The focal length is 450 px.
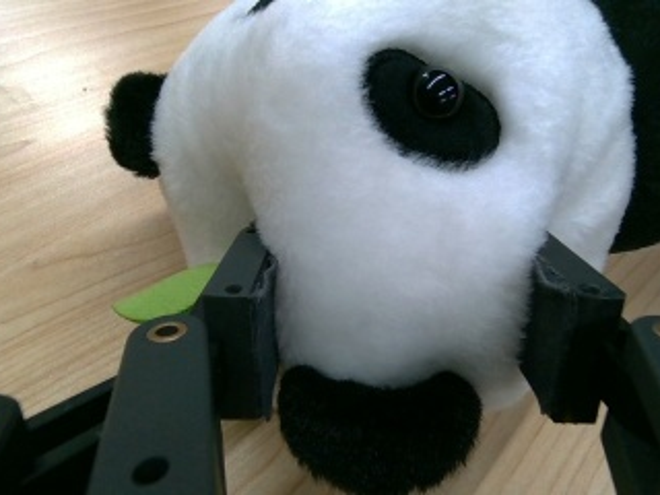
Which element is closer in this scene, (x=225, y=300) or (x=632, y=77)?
(x=225, y=300)

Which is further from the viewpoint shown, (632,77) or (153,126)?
(153,126)

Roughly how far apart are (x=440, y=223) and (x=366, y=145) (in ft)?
0.07

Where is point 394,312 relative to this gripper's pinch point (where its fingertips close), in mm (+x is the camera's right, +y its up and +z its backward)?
(-1, -7, 23)

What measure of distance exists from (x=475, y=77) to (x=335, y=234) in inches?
1.59

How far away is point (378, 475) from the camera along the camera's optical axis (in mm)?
86

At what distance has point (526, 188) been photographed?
8.7 cm

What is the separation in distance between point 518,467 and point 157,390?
0.12 m

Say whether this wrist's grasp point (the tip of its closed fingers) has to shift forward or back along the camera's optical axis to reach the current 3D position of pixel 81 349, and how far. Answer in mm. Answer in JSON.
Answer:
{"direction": "forward", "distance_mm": 24}

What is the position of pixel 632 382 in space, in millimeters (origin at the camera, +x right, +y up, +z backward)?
(44, -20, -63)

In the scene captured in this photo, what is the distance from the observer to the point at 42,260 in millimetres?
151

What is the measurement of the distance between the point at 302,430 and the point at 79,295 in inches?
3.84

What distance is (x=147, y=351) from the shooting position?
0.218 ft

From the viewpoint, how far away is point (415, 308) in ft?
0.29

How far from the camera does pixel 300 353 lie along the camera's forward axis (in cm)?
8.9

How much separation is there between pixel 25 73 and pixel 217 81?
0.15m

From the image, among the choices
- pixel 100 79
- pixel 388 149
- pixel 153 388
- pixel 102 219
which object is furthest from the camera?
pixel 100 79

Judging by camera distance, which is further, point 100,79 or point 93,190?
point 100,79

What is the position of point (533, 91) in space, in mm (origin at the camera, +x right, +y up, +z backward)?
(39, 30, -84)

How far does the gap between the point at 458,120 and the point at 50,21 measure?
23.7 centimetres

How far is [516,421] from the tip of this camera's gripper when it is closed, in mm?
77

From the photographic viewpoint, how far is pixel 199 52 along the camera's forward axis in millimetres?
112

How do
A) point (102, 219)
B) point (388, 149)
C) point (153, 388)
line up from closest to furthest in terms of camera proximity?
point (153, 388)
point (388, 149)
point (102, 219)

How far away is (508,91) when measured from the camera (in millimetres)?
84

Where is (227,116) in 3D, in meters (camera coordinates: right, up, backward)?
(-0.023, 0.029, -0.100)

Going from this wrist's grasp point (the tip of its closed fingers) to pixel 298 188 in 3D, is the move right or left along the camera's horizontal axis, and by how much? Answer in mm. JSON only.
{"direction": "left", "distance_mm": 20}

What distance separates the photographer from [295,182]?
89mm
